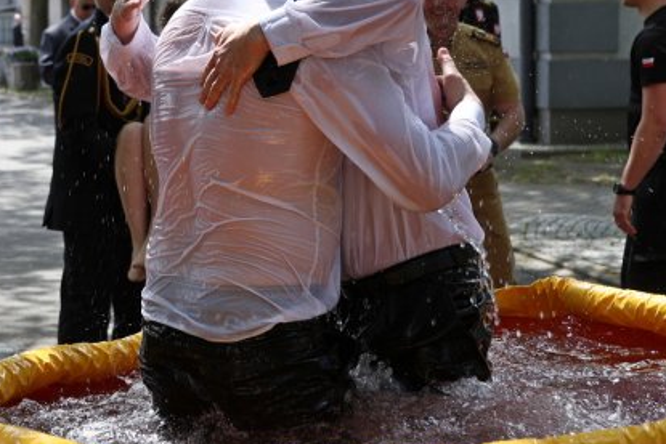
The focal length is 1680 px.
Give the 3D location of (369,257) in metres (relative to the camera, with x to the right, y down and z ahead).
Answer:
(0.08, 0.08, 3.91)

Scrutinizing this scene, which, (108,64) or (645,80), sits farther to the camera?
(645,80)

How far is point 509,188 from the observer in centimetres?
1674

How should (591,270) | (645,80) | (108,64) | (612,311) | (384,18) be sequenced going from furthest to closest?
(591,270), (645,80), (612,311), (108,64), (384,18)

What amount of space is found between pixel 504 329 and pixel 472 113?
1786mm

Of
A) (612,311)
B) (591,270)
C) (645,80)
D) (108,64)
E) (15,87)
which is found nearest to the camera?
(108,64)

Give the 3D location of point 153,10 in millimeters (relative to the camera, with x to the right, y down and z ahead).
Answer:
(-4305, -5084, 40112)

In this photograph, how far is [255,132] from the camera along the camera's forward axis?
362 centimetres

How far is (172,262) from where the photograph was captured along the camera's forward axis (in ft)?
12.5

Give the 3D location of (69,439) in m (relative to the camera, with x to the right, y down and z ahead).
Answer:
(-0.60, 0.50, 3.86)

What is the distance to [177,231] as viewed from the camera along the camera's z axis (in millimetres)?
3800

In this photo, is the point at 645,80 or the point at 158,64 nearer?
the point at 158,64

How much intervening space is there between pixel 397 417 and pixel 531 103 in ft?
57.9

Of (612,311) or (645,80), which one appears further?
(645,80)

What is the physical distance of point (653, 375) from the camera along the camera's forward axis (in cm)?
501

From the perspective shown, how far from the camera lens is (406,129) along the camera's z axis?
11.7ft

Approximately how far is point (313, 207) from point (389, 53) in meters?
0.37

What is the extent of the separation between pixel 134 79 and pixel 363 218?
1.09 metres

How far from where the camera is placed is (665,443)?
11.5 ft

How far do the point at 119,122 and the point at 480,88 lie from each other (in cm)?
163

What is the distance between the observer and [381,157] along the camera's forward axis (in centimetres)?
354

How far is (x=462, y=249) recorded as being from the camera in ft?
13.2

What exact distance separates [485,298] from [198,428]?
76cm
